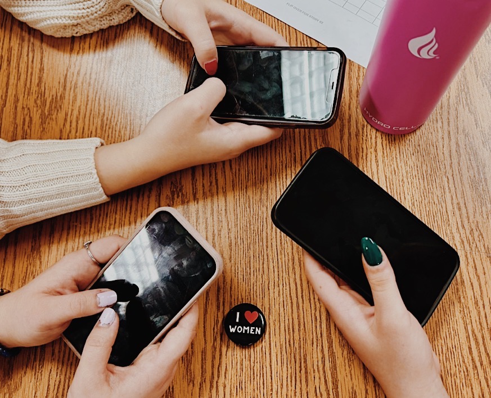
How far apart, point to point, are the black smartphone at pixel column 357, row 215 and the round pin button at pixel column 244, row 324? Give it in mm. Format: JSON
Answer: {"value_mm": 135}
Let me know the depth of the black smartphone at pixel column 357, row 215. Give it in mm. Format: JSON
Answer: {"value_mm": 498}
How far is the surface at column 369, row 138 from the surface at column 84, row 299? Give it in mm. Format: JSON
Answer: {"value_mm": 296}
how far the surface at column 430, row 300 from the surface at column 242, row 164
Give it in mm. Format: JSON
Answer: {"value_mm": 209}
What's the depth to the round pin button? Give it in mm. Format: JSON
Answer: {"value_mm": 506}
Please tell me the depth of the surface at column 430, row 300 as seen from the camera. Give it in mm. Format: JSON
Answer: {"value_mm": 489}
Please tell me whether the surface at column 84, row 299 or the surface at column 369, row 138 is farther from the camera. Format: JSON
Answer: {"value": "surface at column 369, row 138"}
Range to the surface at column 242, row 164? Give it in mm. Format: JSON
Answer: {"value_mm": 559}
